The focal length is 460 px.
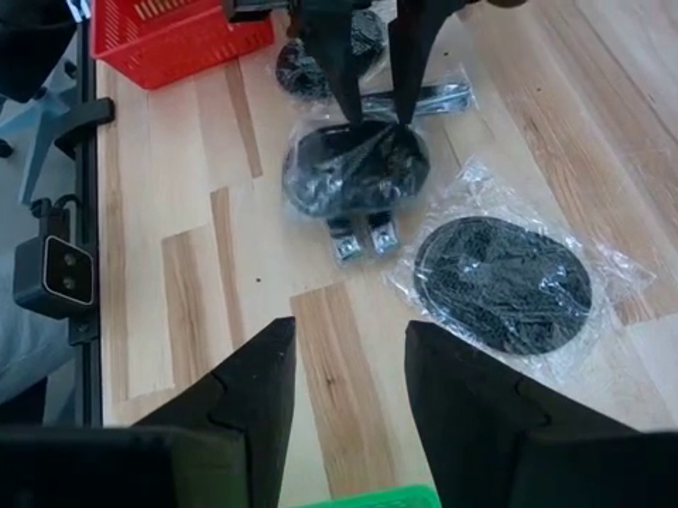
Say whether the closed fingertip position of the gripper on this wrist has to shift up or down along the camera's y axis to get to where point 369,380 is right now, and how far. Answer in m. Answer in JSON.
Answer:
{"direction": "down", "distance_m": 0.055}

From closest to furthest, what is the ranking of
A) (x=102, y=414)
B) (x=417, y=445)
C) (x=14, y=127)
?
(x=417, y=445)
(x=102, y=414)
(x=14, y=127)

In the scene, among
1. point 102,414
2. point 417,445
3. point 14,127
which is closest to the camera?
point 417,445

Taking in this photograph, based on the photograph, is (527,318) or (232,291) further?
(232,291)

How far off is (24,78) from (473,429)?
1349 mm

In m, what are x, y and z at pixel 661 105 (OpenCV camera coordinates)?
(0.203, -0.094, 0.302)

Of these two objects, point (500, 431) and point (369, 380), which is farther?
point (369, 380)

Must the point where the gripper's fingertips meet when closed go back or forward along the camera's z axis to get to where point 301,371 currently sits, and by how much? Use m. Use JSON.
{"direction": "forward", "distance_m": 0.171}

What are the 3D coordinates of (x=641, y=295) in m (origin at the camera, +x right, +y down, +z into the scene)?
(0.165, 0.023, 0.261)

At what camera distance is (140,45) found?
1.152ft

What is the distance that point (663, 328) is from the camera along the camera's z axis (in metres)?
0.253

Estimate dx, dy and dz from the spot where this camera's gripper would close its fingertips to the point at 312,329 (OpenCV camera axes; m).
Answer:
(-0.020, 0.029, 0.179)

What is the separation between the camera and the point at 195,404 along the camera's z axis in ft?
0.207

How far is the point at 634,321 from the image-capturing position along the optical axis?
0.257 meters

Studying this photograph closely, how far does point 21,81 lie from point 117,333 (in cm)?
107.9

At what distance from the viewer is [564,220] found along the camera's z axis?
28.5cm

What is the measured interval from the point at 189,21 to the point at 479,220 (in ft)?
0.862

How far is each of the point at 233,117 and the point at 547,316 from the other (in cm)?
27.2

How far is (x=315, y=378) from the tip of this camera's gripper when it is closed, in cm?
17.7

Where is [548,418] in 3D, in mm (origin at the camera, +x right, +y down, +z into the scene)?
(28, 22, 63)

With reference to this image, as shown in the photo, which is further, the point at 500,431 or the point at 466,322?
the point at 466,322

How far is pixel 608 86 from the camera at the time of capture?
1.032 feet

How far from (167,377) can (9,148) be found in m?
1.804

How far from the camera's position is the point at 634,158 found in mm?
292

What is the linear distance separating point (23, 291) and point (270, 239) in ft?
0.536

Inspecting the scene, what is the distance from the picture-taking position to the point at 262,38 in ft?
1.259

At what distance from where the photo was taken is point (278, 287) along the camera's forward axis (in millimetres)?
305
